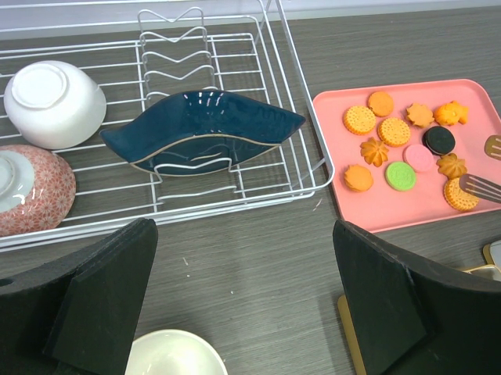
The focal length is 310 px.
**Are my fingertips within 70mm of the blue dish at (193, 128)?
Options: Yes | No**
No

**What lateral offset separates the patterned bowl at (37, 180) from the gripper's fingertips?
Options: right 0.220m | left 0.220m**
left 0.220m

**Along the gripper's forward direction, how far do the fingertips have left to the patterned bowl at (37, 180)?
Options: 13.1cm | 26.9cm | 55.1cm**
13.1cm

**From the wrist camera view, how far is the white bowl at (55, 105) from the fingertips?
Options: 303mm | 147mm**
303mm

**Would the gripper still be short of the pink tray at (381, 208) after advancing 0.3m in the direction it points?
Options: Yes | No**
No

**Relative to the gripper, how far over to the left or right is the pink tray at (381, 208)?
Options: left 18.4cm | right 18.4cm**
right 18.4cm

